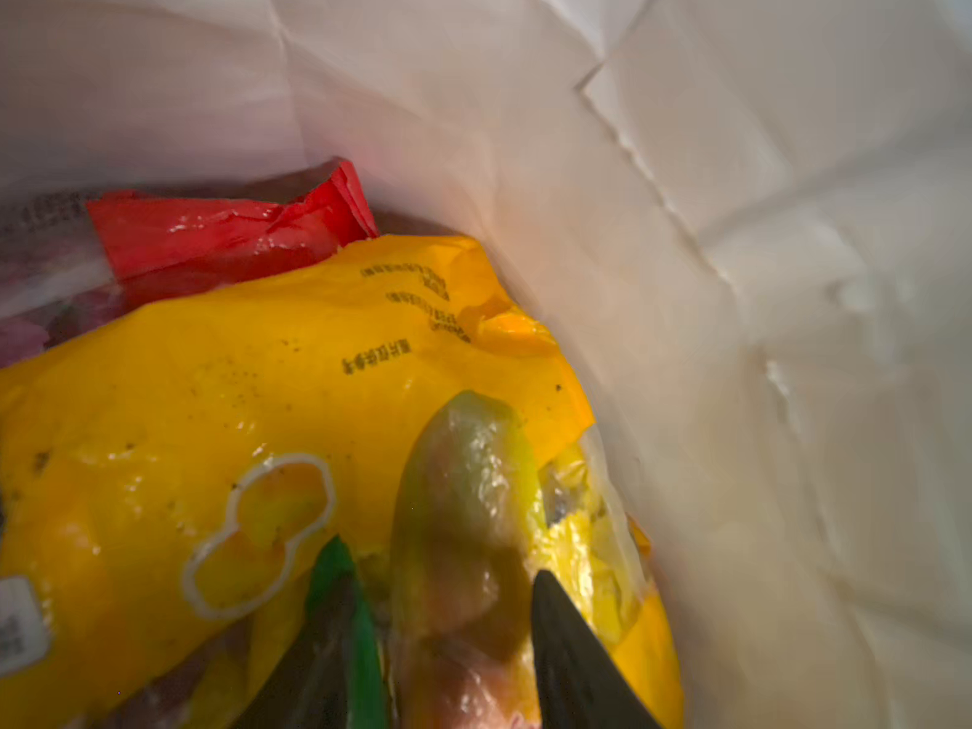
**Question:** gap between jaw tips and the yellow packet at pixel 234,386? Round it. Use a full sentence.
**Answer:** Measured from the fingertips, the yellow packet at pixel 234,386 is 0.06 meters away.

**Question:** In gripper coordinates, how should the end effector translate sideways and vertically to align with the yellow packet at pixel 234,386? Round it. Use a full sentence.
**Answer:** The alignment correction needed for the yellow packet at pixel 234,386 in the end effector's frame is 0.04 meters to the left and 0.05 meters up.

